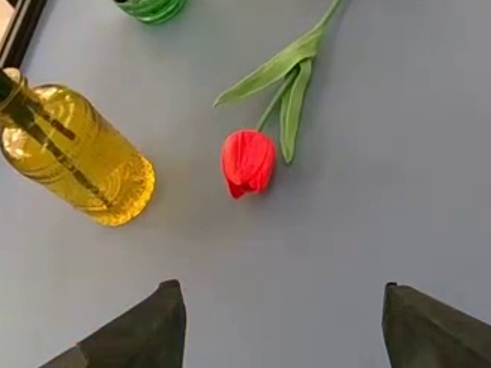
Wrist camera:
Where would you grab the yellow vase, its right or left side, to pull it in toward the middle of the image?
right
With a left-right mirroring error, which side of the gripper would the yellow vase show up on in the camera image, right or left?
right
